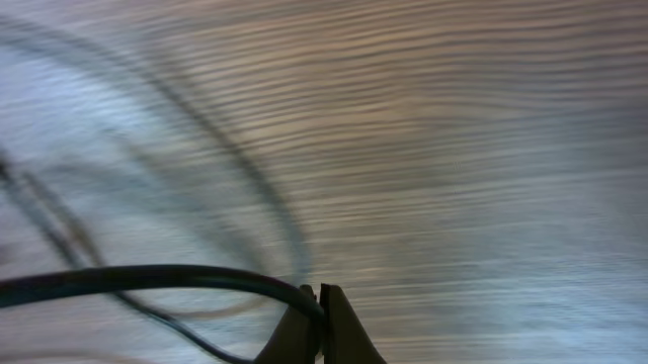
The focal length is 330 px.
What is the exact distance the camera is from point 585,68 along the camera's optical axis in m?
0.125

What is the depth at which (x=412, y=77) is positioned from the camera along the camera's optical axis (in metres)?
0.128

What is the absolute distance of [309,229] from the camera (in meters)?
0.139

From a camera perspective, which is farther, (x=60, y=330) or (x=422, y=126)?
(x=60, y=330)

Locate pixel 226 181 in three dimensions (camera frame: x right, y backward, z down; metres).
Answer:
(-0.039, -0.137, 0.000)

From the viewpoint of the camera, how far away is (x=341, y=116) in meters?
0.132

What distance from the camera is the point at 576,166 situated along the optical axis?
13.0 centimetres

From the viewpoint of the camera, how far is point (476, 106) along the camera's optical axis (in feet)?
0.422

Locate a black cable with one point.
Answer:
(133,278)

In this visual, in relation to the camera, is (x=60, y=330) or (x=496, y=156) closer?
(x=496, y=156)

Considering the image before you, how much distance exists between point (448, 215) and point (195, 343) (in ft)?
0.412

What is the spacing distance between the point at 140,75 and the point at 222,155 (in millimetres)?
46

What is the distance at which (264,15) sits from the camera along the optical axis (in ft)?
0.417

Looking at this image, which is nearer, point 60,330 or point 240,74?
point 240,74

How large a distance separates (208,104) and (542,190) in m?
0.140

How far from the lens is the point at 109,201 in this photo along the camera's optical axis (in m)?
0.141

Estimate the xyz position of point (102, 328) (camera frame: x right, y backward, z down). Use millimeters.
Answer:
(-101, -150, 68)

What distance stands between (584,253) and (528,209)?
31mm
